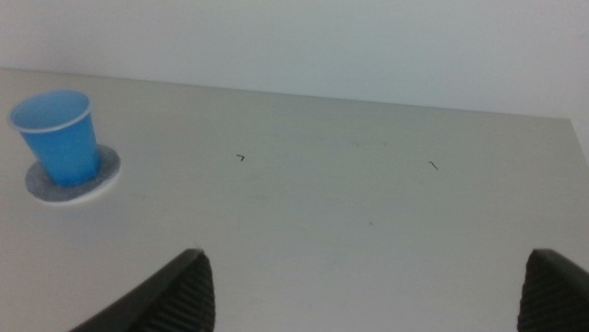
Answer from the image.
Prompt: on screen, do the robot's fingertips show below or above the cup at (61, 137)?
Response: below

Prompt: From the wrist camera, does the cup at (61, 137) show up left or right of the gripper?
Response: left

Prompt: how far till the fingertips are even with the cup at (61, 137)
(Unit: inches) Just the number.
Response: 13.2

